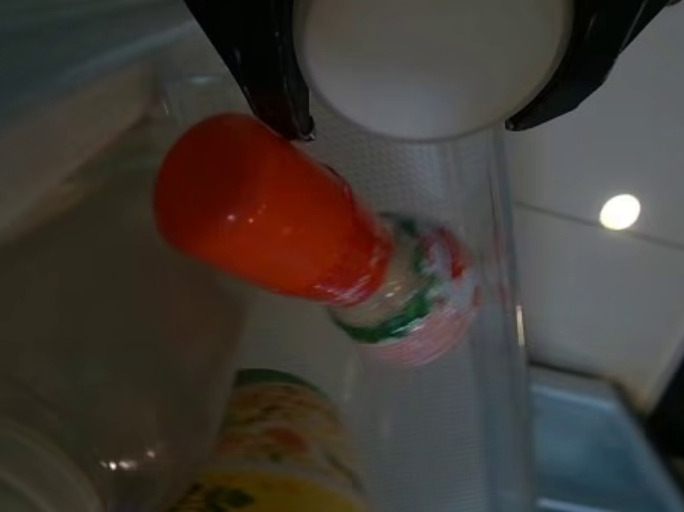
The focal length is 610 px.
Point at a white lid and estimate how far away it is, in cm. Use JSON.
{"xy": [435, 2], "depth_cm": 7.4}
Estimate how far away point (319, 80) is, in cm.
8.2
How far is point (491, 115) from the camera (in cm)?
8.7
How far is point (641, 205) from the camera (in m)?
0.914
